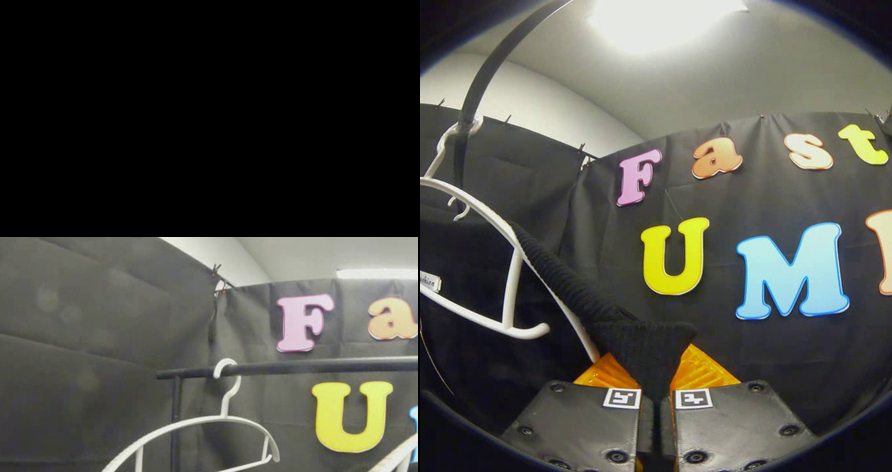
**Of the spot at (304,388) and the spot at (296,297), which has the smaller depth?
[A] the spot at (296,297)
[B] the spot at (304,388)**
B

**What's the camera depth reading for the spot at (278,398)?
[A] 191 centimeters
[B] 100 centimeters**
B

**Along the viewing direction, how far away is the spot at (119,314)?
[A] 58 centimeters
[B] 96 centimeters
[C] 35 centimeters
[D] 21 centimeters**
B

